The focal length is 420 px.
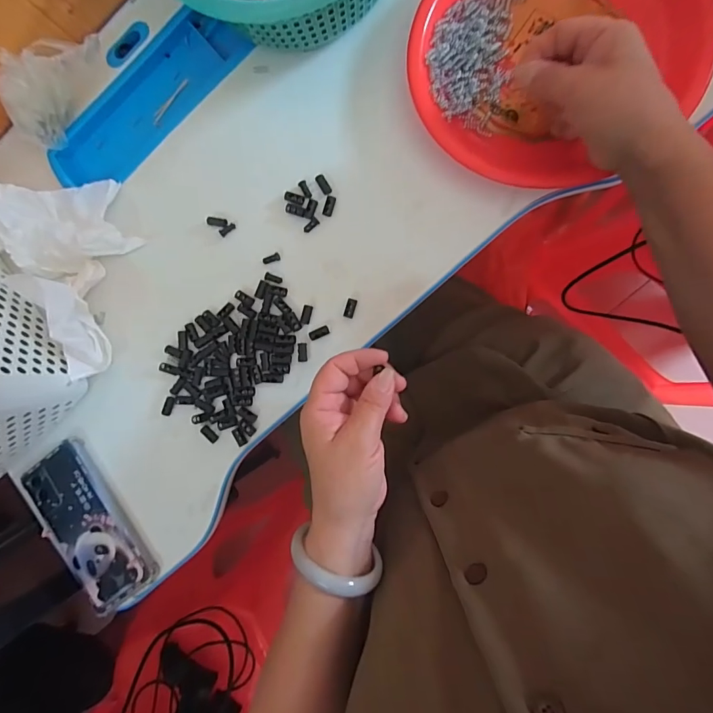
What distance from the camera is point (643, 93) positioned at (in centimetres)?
25.7

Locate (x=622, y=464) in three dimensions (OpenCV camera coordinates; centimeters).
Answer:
(16.2, 6.4, 25.9)

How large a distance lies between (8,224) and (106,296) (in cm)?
12.0

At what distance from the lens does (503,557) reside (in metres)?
0.252

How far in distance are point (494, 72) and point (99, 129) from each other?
41.8 cm

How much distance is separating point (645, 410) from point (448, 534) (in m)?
0.272

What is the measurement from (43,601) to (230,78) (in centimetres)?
59.3

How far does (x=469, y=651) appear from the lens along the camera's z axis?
226 mm

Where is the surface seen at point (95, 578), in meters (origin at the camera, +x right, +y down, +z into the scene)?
(-0.263, 0.220, 0.433)

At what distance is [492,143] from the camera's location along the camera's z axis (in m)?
0.356

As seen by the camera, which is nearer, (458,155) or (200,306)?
(458,155)

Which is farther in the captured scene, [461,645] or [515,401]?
[515,401]

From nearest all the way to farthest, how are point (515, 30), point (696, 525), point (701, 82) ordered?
point (696, 525), point (701, 82), point (515, 30)

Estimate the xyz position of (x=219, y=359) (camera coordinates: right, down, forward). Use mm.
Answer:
(-133, 1, 404)

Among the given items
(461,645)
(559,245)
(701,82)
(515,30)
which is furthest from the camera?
(559,245)

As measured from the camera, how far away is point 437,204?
0.363m

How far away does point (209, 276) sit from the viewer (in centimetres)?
40.6

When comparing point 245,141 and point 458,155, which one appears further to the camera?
point 245,141

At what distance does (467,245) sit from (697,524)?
25.0 cm

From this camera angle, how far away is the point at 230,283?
1.317 ft

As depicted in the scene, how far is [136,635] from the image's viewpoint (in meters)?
0.672

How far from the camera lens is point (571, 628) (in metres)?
0.208

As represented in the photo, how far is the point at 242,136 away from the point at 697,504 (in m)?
0.445
